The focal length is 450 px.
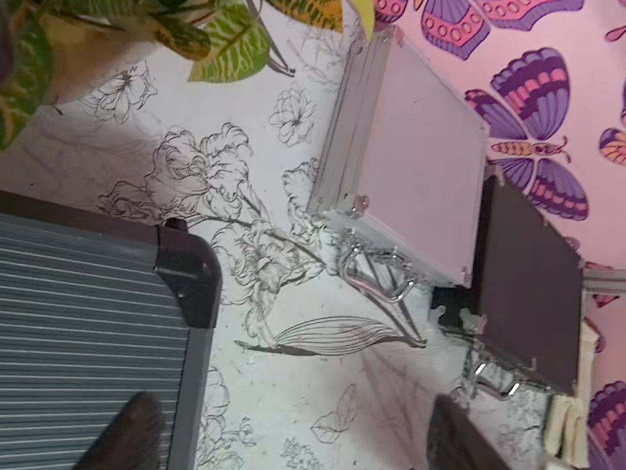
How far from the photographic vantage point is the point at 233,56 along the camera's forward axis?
0.570 feet

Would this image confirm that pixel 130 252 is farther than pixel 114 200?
No

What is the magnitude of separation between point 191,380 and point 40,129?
0.616ft

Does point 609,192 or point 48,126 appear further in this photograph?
point 609,192

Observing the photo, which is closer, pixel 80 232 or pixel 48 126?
pixel 80 232

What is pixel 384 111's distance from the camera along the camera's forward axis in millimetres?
441

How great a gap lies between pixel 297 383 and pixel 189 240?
0.217m

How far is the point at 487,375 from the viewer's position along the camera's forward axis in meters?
0.649

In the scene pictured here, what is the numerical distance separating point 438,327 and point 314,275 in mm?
211

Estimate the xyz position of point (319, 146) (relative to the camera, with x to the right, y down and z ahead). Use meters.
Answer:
(0.006, -0.089, 0.466)

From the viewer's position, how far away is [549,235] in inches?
26.47

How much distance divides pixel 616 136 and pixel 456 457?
25.70 inches

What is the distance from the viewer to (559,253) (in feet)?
2.260

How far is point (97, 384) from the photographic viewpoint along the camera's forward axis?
0.757ft

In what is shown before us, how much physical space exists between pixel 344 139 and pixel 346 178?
0.046 meters

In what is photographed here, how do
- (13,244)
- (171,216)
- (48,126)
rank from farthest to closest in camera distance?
(171,216) → (48,126) → (13,244)

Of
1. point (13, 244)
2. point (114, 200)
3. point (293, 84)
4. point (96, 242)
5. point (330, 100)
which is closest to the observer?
point (13, 244)

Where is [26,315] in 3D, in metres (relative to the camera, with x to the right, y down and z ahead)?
(-0.133, 0.033, 0.209)

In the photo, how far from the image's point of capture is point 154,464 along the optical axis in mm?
87

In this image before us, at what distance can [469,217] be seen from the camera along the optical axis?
1.758 ft

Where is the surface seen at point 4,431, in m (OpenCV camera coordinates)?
(-0.136, 0.079, 0.206)

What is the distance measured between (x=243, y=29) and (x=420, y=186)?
13.29 inches

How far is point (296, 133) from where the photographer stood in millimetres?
443
